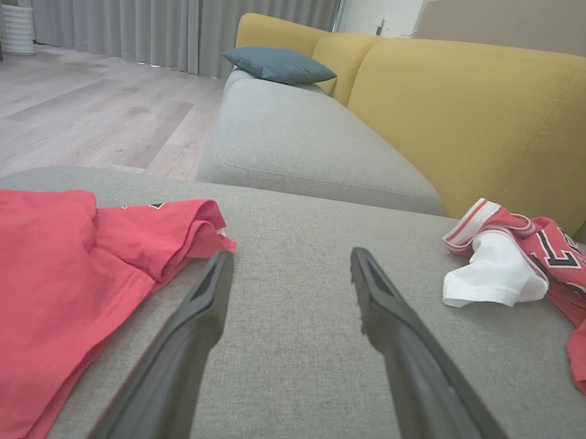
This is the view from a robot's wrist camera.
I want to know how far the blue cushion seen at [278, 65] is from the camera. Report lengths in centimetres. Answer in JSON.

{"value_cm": 153.8}

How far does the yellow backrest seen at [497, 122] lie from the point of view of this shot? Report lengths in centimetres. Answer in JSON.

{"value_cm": 64.0}

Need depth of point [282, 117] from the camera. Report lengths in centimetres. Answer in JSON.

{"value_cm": 85.4}

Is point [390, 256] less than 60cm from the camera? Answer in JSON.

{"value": true}

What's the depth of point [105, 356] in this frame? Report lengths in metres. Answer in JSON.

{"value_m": 0.177}

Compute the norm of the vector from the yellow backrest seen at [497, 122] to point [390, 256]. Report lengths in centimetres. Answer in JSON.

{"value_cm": 51.5}

